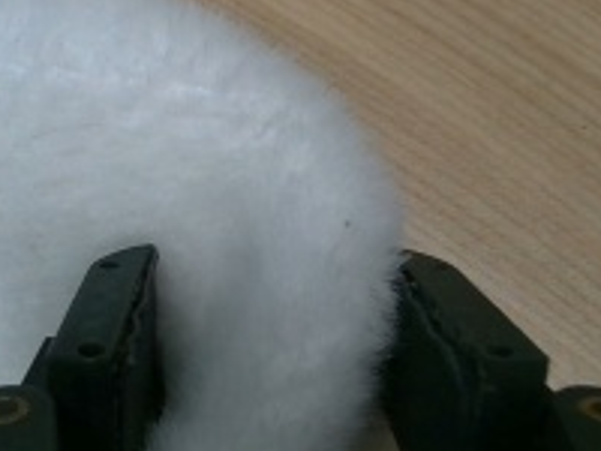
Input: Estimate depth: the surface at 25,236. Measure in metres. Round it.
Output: 0.09 metres.
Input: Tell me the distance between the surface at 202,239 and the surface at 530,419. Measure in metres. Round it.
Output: 0.05 metres.
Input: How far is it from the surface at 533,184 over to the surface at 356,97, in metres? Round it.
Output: 0.04 metres.
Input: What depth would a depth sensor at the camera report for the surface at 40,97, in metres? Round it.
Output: 0.10 metres.
